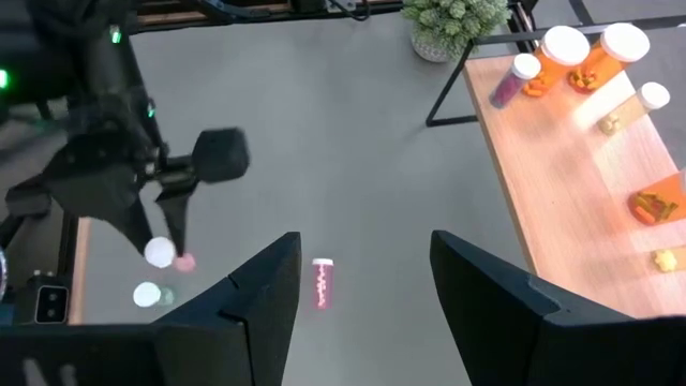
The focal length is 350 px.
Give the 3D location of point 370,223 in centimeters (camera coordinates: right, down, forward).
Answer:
(4.3, 4.4, 49.1)

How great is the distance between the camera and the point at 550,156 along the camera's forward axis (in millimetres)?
376

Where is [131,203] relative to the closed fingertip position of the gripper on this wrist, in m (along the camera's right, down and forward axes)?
(-0.162, -0.010, 0.142)

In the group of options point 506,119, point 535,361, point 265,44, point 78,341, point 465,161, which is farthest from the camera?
point 265,44

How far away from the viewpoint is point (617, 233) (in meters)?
0.347

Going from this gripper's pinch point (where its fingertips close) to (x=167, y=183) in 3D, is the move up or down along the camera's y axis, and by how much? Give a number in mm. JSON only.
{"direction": "up", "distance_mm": 25}

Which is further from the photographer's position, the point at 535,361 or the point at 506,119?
the point at 506,119

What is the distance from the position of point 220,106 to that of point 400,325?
418 millimetres

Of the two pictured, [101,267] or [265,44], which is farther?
[265,44]

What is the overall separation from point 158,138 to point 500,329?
0.982 ft

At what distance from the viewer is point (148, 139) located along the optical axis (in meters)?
0.281

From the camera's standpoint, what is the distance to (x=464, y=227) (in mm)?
495

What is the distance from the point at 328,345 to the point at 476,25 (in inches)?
18.76

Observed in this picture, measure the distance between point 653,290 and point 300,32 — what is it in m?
0.592

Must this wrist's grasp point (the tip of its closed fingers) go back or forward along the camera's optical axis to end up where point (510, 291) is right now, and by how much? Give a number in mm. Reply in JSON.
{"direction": "back", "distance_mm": 41}

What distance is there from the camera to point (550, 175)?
1.205 feet

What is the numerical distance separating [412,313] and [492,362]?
1.311 feet

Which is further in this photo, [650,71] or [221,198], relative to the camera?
[650,71]

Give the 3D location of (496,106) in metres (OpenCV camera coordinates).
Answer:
(0.177, -0.096, 0.393)

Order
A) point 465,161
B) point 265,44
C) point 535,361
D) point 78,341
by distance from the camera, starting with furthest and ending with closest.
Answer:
point 265,44 → point 465,161 → point 535,361 → point 78,341

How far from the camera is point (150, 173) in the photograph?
287 mm

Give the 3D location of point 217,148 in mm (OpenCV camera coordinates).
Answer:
(-104, -37, 296)

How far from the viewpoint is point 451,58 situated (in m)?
0.560

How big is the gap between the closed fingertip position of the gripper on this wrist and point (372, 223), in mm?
385

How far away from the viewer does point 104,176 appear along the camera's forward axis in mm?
230

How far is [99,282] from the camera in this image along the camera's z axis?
1.479ft

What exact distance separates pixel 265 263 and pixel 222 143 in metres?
0.244
